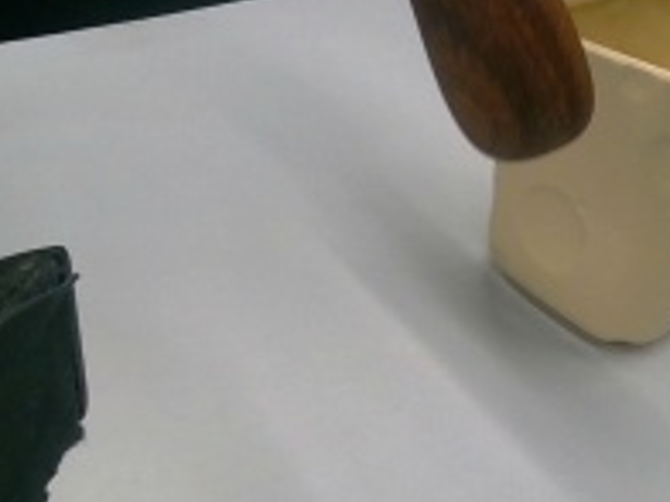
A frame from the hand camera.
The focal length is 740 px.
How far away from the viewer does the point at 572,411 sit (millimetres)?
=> 246 millimetres
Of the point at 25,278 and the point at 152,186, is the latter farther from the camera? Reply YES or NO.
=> YES
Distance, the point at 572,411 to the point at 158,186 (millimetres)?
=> 222 millimetres
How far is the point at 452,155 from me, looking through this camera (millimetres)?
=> 385 millimetres
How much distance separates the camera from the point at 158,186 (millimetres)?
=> 368 millimetres
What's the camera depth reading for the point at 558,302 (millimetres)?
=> 269 millimetres
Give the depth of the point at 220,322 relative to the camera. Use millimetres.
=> 288 millimetres
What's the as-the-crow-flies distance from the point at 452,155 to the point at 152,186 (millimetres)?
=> 153 millimetres
